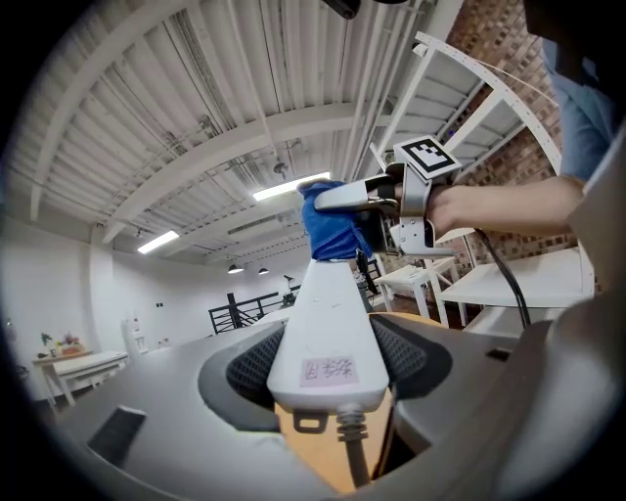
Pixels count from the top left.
What's the spatial distance between the surface at column 190, row 319 and the cloth seen at column 333, row 230 (inches)? Round it.
=> 188 inches
What's the spatial distance between the surface at column 189, row 213 and the surface at column 458, row 219 (inches)? Round it.
=> 144 inches
Could you estimate how far the cloth seen at column 333, row 230 is from the camera (inches)? Round it.
=> 7 inches
The surface at column 458, row 219 is how far from the camera (inches)? Round it.
=> 5 inches
which one closer to camera, the surface at column 189, row 213 or the surface at column 325, row 184?
=> the surface at column 325, row 184
